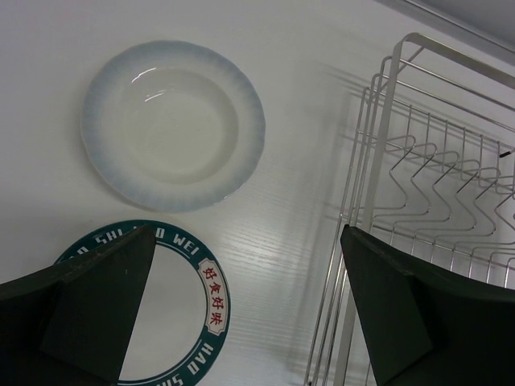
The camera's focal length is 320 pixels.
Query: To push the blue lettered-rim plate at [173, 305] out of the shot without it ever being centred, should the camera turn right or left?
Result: right
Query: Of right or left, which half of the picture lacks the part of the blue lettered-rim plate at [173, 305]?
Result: right
